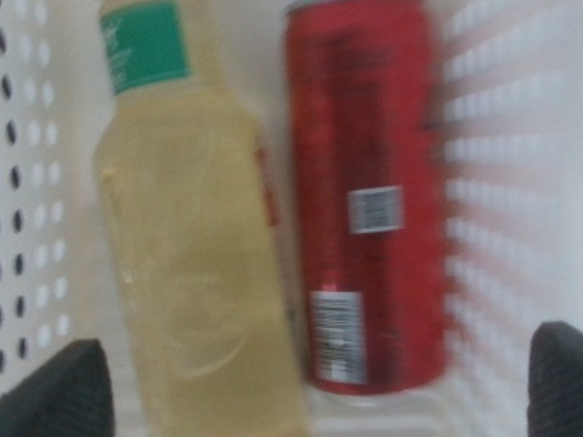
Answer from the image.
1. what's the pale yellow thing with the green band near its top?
It's a bottle, lying on its side.
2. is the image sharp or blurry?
It's blurry, with soft edges and no readable text.
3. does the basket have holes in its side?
Yes, rows of them.
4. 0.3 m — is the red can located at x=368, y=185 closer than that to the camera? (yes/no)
Yes
